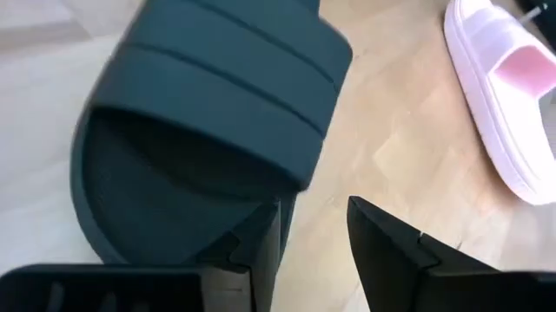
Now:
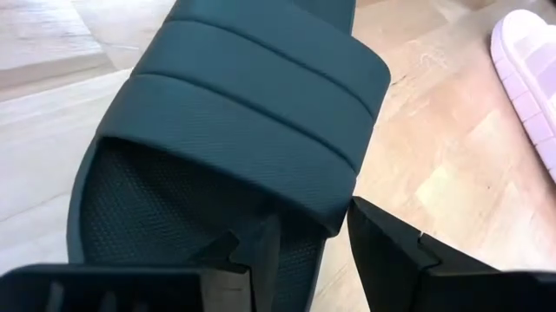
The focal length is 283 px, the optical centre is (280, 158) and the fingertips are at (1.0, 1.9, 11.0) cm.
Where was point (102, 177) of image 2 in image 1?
[96, 145]
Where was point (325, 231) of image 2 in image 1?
[297, 187]
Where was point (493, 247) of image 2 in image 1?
[433, 200]
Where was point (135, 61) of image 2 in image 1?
[113, 30]
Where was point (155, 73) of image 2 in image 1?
[145, 47]
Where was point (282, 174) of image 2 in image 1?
[265, 142]
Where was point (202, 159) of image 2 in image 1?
[195, 128]
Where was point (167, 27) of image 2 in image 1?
[149, 1]
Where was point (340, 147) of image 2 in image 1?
[311, 118]
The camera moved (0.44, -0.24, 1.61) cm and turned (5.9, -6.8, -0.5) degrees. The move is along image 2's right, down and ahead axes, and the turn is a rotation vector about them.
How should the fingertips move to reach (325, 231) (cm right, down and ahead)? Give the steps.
Same point in image 1: (297, 187)
Lens distortion: small, but there's too little parallax to triangulate reliably
Estimated depth: about 11.6 cm
Right of the camera = (x - centre x) * depth / focal length = (325 - 280) * 11.6 / 283 = 1.8 cm
Down from the camera = (y - centre y) * depth / focal length = (231 - 158) * 11.6 / 283 = 3.0 cm
From the fingertips = (right, down, depth) - fingertips = (1.8, 3.0, 11.6) - (1.0, 1.9, 11.0) = (0.8, 1.1, 0.6) cm
Between the fingers? maybe
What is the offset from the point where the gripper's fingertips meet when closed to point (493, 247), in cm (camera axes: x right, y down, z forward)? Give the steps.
Same point in image 1: (433, 200)
Lens distortion: small, but there's too little parallax to triangulate reliably
Estimated depth: about 18.0 cm
Right of the camera: about 13.7 cm
Down from the camera: about 5.7 cm
From the fingertips = (right, down, depth) - fingertips = (13.7, 5.7, 18.0) - (1.0, 1.9, 11.0) = (12.7, 3.8, 7.0) cm
Between the fingers? no
